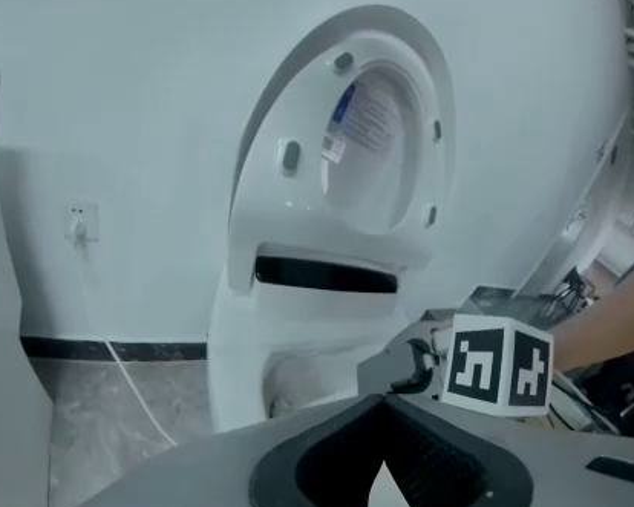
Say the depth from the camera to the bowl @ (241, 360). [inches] 13.0 inches.
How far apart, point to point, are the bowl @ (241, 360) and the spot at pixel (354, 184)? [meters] 0.367 meters.
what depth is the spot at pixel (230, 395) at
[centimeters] 27.7 centimeters.
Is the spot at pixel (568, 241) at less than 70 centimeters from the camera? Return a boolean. False
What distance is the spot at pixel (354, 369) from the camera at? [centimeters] 49.6 centimeters.
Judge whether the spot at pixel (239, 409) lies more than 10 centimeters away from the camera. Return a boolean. True
